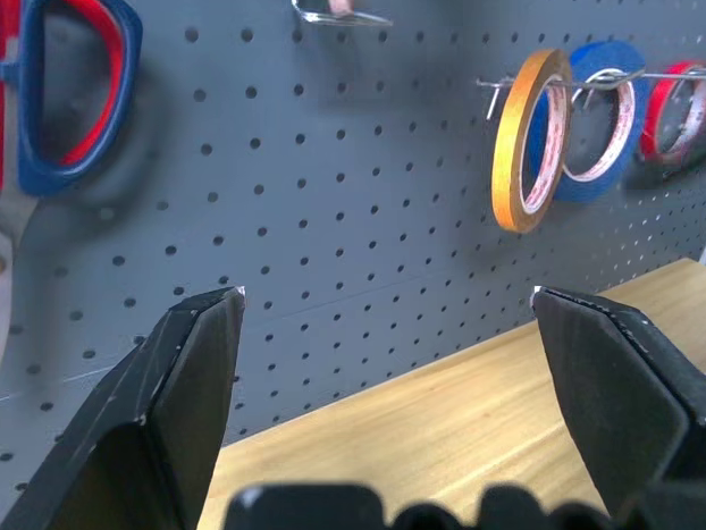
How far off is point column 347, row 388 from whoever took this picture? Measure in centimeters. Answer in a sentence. The camera's distance to point column 347, row 388 comes out to 37.0 cm.
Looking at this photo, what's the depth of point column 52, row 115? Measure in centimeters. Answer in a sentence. Along the camera's viewing axis, point column 52, row 115 is 18.2 cm out.
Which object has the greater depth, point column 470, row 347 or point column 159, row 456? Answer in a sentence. As for point column 470, row 347 and point column 159, row 456, the farther away is point column 470, row 347.
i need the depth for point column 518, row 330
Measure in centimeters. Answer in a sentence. Seen from the camera, point column 518, row 330 lies at a depth of 43.3 cm.
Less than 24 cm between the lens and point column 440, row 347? No
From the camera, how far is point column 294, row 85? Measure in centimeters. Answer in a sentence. The range from the camera to point column 294, row 85 is 23.4 cm.
